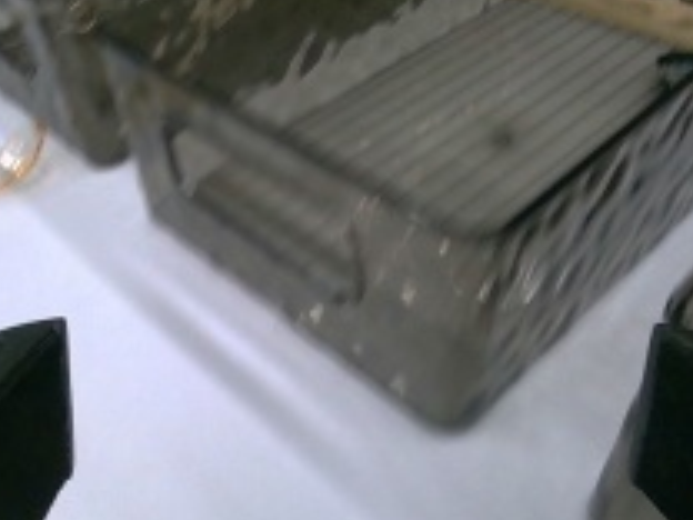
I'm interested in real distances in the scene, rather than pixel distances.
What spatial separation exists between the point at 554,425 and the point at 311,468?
0.07 metres

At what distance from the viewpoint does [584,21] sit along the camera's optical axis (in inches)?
14.74

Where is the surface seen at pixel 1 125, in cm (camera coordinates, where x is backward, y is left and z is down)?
(-32.8, 16.1, -6.3)

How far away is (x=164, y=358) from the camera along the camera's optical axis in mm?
226

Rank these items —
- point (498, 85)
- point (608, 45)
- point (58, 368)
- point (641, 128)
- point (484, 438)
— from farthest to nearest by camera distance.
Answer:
point (608, 45), point (498, 85), point (484, 438), point (641, 128), point (58, 368)

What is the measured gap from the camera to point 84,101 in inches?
10.99

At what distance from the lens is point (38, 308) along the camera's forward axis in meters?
0.24

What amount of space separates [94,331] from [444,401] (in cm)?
11.8

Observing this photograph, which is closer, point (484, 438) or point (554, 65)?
point (484, 438)

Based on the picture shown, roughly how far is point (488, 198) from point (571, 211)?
103mm

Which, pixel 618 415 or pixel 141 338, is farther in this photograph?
pixel 141 338

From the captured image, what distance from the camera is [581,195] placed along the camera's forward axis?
0.18m

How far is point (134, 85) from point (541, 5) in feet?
0.81

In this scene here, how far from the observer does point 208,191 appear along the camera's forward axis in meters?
0.23

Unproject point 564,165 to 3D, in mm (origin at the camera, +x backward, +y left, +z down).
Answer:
(-292, -84, -36)

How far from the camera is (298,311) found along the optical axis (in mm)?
226

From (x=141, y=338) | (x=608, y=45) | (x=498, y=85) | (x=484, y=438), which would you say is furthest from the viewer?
(x=608, y=45)

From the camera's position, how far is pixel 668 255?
0.26 meters

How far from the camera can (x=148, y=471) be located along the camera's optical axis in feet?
0.65

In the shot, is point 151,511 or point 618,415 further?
point 618,415

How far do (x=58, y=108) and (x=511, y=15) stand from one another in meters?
0.23

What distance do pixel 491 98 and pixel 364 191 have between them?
0.593 feet

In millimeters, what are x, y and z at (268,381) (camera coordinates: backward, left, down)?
(-219, 24, 37)
